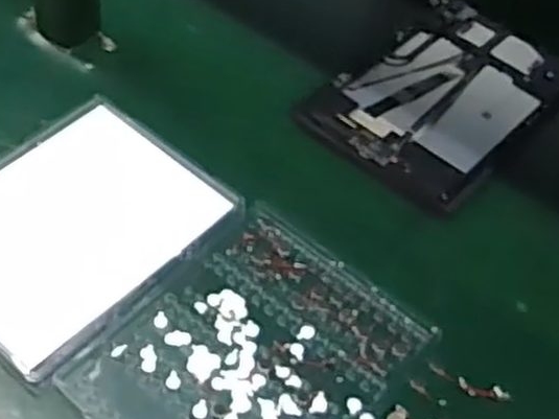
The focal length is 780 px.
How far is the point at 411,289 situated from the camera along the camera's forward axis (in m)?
0.576

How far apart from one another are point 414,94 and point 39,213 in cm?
39.0

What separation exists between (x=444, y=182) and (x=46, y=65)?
0.357 metres

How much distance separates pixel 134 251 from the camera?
0.821 metres

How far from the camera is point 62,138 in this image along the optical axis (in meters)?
0.788

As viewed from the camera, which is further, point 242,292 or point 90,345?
point 242,292

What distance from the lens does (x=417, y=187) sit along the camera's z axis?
64.1 cm

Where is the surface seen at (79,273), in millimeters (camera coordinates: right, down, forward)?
(-211, 68, 809)

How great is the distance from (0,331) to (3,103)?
0.253 metres

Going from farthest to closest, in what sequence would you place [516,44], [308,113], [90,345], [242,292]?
[516,44]
[308,113]
[242,292]
[90,345]

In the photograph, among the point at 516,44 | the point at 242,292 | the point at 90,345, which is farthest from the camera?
the point at 516,44

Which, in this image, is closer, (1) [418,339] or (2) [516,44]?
(1) [418,339]

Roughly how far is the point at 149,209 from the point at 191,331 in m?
0.309

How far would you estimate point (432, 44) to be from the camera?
2.505ft

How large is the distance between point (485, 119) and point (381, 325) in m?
0.235

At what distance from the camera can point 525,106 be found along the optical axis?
0.707 m

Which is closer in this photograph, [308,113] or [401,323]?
[401,323]

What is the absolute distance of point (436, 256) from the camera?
0.592 metres

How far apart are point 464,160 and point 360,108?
0.099 m

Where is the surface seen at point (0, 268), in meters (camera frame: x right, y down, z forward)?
(-0.284, 0.060, 0.770)

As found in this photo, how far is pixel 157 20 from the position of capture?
74.8cm

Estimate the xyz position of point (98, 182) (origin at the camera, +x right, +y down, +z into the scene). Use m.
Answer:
(-0.190, -0.028, 0.806)

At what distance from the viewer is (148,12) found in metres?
0.758
